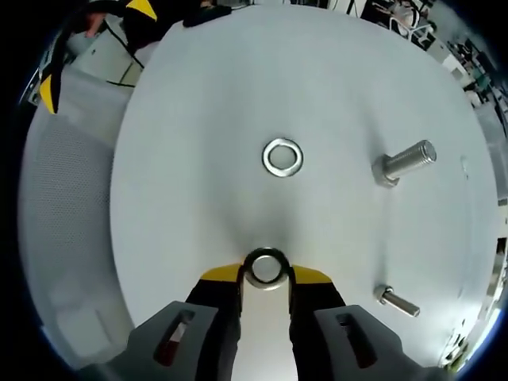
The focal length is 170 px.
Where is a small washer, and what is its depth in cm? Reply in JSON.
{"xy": [279, 142], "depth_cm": 13.8}
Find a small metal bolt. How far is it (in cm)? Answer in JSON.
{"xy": [389, 168], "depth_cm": 11.3}
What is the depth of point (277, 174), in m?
0.134
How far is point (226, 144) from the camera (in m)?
0.142
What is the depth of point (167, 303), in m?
0.122
